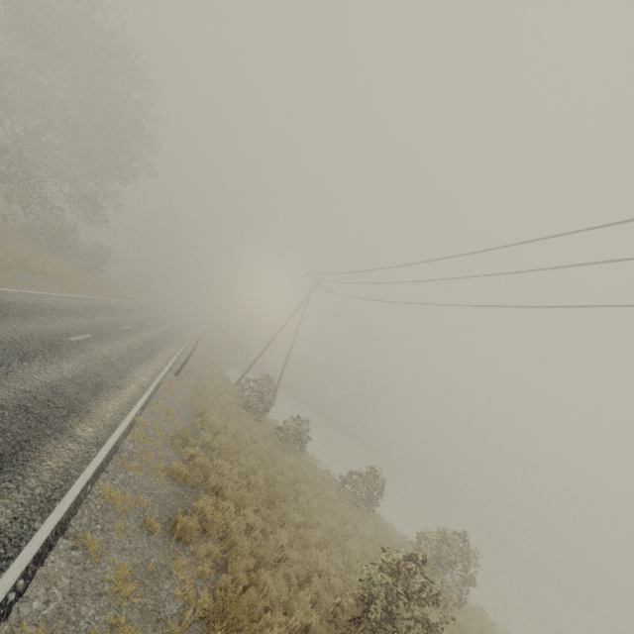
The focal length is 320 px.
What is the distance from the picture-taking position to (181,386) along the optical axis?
57.8ft

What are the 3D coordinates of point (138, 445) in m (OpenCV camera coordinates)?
(-5.29, 3.80, 9.38)

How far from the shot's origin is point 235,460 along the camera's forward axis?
12.6m

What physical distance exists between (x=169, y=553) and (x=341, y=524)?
381 inches

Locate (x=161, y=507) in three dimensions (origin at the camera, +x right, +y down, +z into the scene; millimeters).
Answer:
(-3704, 4556, 7574)

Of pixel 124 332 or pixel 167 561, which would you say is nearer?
pixel 167 561

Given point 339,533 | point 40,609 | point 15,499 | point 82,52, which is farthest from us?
point 82,52

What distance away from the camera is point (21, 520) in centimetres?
492

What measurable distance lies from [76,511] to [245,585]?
4.03 meters

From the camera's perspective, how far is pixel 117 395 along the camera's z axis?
11.0 m

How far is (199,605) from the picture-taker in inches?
219

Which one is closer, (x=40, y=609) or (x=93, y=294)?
(x=40, y=609)

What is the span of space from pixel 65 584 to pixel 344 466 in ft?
92.7

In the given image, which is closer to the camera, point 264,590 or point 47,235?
point 264,590

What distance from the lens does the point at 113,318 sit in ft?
68.8

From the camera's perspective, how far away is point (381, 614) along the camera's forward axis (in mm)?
7695

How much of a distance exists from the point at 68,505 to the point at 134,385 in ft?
25.2

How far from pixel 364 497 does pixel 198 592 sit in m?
13.7

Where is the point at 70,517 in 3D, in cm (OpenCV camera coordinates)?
(-440, 359, 567)

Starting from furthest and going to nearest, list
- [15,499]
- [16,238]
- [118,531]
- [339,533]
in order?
[16,238] > [339,533] > [118,531] > [15,499]

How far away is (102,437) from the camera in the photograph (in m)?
8.29
